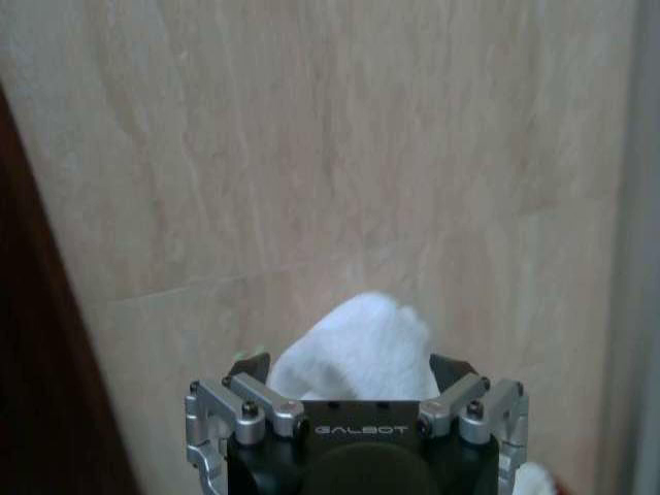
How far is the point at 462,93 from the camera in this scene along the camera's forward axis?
268 millimetres

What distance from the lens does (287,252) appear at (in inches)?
11.80

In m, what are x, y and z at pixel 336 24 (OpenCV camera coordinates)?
(0.003, -0.133, 0.256)

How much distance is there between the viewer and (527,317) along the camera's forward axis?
313 mm

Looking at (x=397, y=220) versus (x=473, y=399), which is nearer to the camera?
(x=473, y=399)

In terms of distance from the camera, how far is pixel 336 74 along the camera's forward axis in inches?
10.44

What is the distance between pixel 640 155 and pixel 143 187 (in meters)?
0.41

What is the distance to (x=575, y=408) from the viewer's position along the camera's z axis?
13.16 inches

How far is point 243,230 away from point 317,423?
189 mm

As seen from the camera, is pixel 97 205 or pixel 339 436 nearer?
pixel 339 436

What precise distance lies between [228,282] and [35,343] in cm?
17.5

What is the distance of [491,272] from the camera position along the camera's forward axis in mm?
304

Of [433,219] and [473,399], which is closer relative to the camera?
[473,399]

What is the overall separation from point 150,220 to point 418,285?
9.66 inches

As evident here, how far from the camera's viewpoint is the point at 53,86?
0.871 feet

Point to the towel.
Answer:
(356,341)

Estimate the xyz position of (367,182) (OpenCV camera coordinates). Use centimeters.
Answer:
(3.0, -4.6, 28.5)

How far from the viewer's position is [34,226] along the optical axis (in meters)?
0.28
